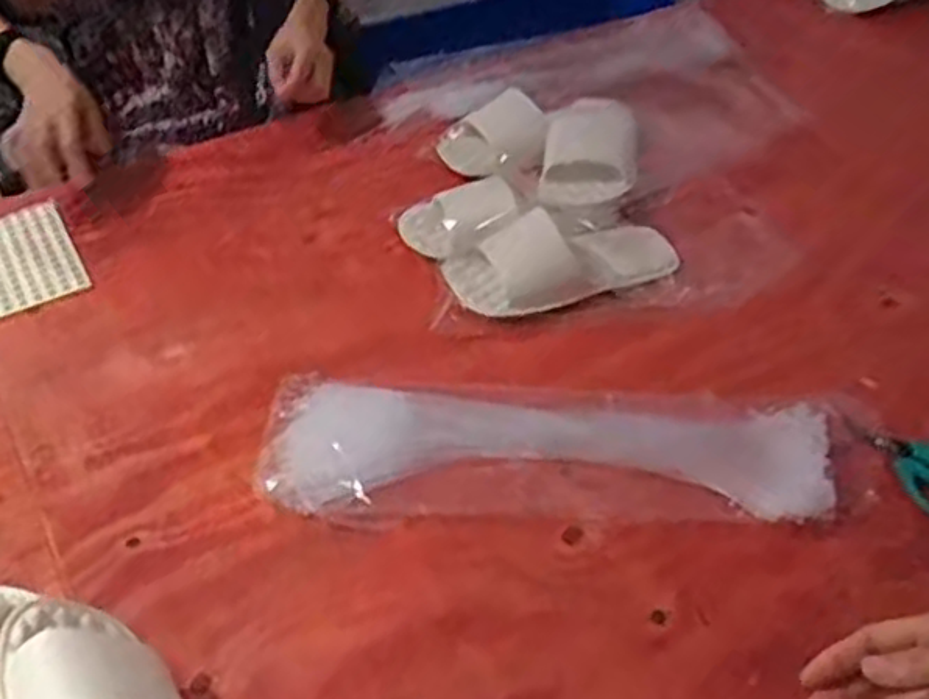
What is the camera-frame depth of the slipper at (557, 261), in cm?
90.1
